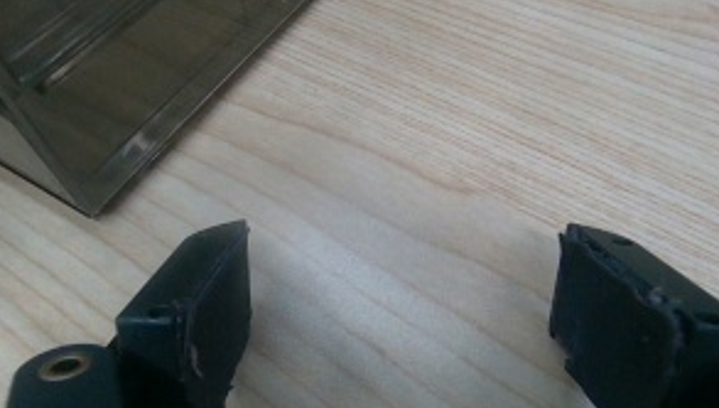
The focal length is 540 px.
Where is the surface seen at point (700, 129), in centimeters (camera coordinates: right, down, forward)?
(8.4, -1.8, 13.4)

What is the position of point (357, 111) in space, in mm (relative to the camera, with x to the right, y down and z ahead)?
(-1, -23, 136)

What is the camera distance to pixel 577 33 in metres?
0.153

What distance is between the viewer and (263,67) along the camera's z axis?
0.144 m

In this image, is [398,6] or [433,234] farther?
[398,6]

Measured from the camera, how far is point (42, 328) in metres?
0.104

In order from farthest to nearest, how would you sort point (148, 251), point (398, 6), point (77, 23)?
1. point (398, 6)
2. point (148, 251)
3. point (77, 23)

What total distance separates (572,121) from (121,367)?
11.6 centimetres

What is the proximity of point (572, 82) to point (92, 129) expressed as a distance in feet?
0.380

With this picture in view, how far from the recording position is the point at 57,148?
9.9cm

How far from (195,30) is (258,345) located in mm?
69

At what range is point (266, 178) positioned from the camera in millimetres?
124

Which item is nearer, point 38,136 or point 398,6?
point 38,136

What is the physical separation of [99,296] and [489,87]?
0.346 ft

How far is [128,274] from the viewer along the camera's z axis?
11.0 cm

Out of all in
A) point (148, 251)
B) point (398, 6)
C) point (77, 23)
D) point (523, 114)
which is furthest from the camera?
point (398, 6)

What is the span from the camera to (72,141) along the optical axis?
101 mm

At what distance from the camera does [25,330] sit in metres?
0.103

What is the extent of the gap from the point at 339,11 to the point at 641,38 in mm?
85

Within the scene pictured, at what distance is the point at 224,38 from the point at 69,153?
0.046 m

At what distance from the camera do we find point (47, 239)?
0.115 m

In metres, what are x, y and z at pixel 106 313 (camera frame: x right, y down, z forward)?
(-0.051, 0.022, 0.106)
